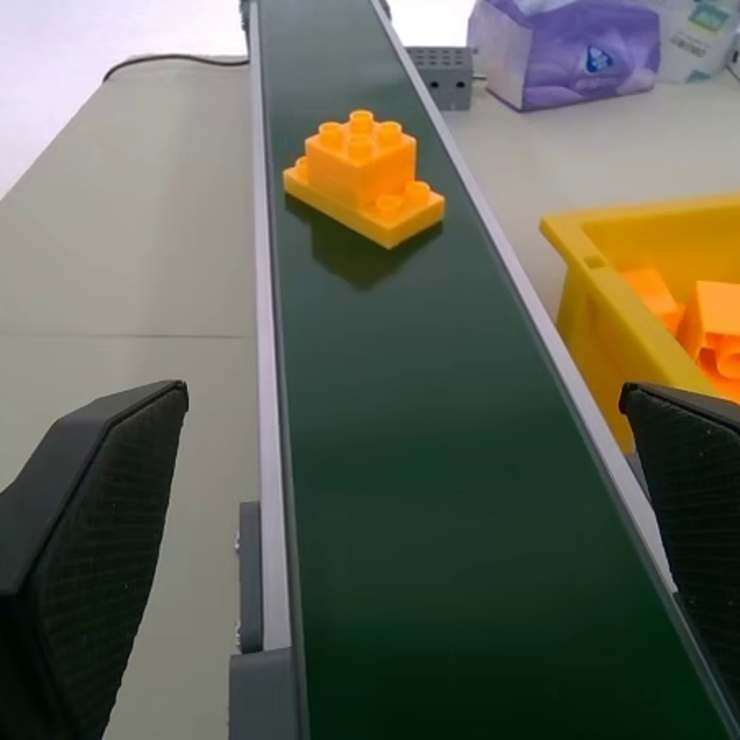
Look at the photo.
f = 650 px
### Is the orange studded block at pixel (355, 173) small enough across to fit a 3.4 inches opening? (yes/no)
yes

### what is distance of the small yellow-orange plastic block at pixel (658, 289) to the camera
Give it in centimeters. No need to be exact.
approx. 24 centimeters

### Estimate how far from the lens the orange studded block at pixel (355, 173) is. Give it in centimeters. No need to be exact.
approx. 23 centimeters

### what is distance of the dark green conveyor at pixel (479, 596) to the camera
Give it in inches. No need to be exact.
approx. 5 inches

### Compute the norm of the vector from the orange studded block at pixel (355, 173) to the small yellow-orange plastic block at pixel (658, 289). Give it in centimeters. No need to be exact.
approx. 12 centimeters

